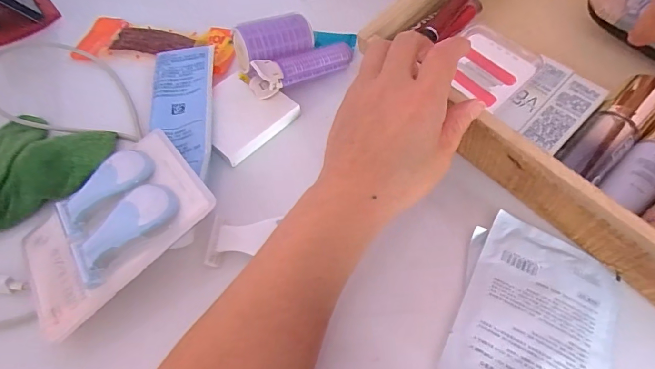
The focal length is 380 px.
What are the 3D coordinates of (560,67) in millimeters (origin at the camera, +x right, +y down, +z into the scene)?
(190, -95, 315)

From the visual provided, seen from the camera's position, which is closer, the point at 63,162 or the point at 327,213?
the point at 327,213

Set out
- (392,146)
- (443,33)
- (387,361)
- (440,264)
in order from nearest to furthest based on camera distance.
(392,146), (387,361), (440,264), (443,33)

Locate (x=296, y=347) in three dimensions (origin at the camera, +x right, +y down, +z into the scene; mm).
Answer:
(-17, 88, 206)

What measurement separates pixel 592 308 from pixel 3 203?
0.433 metres

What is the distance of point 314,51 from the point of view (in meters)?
0.369

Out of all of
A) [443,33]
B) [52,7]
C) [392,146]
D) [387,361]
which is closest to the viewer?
[392,146]

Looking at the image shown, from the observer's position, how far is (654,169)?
26.9cm

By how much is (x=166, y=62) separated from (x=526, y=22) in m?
0.347

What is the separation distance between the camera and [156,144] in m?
0.297

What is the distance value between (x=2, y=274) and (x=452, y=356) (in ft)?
1.052

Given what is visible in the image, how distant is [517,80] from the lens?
0.310 metres

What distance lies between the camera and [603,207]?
0.791 feet

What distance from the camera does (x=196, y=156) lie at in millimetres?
305

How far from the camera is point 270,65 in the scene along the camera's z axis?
34.5 centimetres

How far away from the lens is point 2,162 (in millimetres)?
291

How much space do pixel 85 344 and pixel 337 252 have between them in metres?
0.185

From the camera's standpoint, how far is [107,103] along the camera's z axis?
49.1 centimetres

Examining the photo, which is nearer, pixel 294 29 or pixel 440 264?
pixel 440 264

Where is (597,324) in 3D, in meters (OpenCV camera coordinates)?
(0.181, 0.094, 0.259)

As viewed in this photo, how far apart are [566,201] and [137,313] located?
0.306m

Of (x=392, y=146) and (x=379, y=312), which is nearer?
(x=392, y=146)

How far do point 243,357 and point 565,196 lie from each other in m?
0.229
